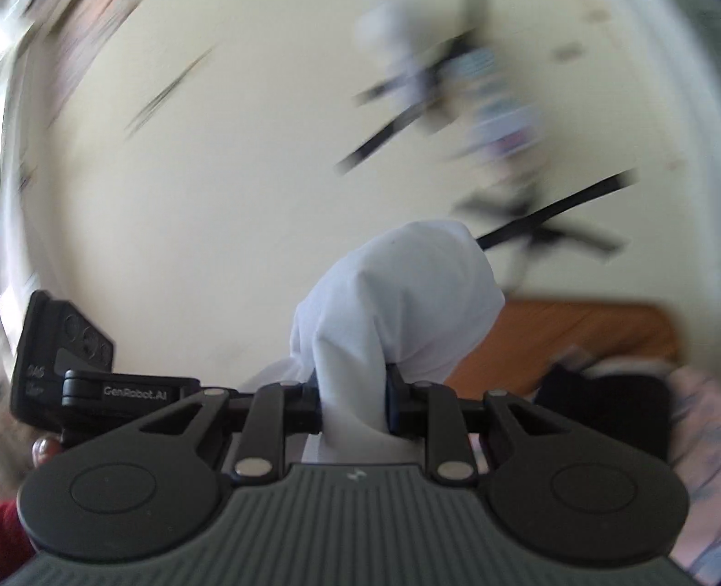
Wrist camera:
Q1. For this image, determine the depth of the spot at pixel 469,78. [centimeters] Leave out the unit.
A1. 34

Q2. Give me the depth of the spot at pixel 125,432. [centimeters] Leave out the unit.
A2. 6

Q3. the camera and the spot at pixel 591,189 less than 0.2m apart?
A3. No.

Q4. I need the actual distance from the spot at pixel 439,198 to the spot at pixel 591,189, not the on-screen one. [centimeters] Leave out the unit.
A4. 21

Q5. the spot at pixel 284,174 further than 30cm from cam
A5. Yes.

